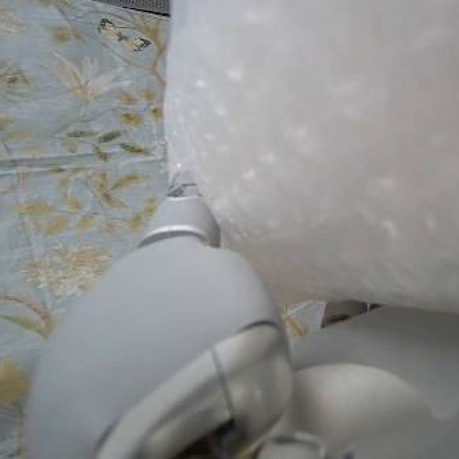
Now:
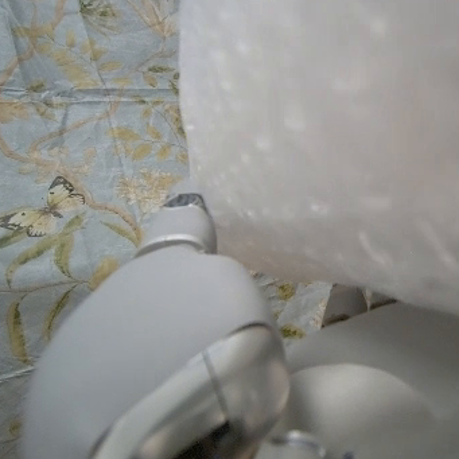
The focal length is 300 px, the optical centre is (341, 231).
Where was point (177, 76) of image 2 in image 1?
[102, 139]
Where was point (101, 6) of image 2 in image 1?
[10, 72]
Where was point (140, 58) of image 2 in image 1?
[57, 124]
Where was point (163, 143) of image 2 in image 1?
[84, 213]
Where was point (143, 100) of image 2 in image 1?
[60, 168]
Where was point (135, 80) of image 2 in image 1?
[50, 147]
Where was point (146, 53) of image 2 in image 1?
[64, 118]
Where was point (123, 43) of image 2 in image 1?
[36, 110]
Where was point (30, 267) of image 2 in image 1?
out of view
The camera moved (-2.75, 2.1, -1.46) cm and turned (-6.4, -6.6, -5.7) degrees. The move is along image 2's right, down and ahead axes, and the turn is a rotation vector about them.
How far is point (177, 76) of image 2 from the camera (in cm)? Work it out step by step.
Match in image 1: (102, 139)
Lens distortion: small, but non-square pixels can throw off triangulation
Estimated depth ≈ 52.5 cm
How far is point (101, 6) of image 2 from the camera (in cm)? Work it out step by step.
Match in image 1: (10, 72)
Lens distortion: small, but non-square pixels can throw off triangulation
Estimated depth ≈ 49.0 cm
